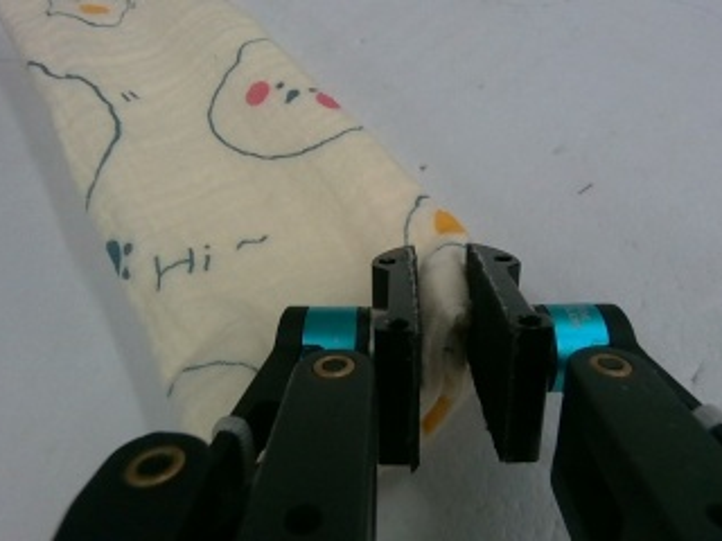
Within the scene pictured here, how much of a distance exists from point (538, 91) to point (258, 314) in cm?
10.5

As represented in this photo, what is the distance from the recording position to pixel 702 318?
0.102 m

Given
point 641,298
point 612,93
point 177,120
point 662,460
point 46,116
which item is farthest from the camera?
point 46,116

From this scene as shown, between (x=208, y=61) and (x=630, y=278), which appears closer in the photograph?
(x=630, y=278)

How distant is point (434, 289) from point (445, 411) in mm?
23

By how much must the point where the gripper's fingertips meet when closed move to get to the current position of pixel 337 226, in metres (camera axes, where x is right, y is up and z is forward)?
(-0.021, 0.017, 0.008)

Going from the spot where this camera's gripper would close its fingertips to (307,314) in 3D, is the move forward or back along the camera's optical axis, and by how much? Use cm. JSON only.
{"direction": "back", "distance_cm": 2.7}

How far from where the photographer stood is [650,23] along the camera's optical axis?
147 mm

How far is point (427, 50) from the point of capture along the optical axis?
0.537 ft

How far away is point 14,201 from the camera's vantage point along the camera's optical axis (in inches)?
6.81

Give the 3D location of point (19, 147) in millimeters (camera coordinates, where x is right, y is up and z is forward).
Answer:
(-126, 45, 187)

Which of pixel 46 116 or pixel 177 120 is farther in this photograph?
pixel 46 116

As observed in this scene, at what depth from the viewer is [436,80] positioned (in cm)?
15.5

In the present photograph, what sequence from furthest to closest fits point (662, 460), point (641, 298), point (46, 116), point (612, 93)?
1. point (46, 116)
2. point (612, 93)
3. point (641, 298)
4. point (662, 460)

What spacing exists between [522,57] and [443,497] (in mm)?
131

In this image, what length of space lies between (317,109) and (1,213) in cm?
11.6

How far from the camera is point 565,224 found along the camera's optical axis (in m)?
0.120

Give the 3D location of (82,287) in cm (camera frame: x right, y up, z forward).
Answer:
(-8.0, -0.5, 14.6)

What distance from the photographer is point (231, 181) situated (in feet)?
0.459

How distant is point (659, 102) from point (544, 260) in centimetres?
6.1

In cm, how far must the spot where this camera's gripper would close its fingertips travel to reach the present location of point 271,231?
4.3

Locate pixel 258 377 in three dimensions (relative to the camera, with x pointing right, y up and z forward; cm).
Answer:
(-1.5, -1.6, 7.6)

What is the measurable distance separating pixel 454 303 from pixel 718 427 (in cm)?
4.6

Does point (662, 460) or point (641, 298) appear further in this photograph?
point (641, 298)

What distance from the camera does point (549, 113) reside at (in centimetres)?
13.9

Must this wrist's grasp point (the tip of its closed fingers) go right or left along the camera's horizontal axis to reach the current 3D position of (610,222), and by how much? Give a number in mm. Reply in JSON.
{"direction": "right", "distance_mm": 46}

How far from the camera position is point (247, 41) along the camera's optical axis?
17.1cm
